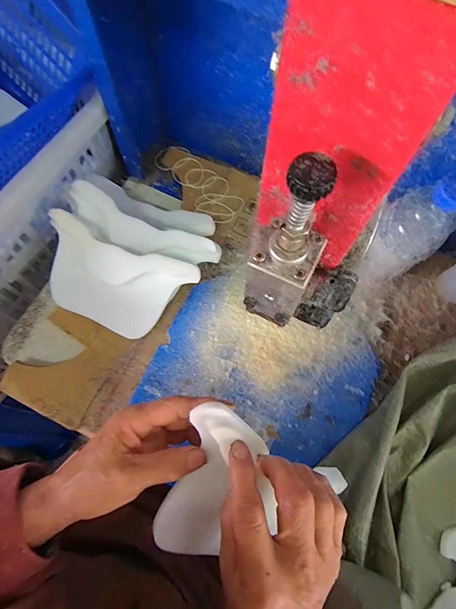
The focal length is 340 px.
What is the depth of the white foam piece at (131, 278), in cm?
49.4
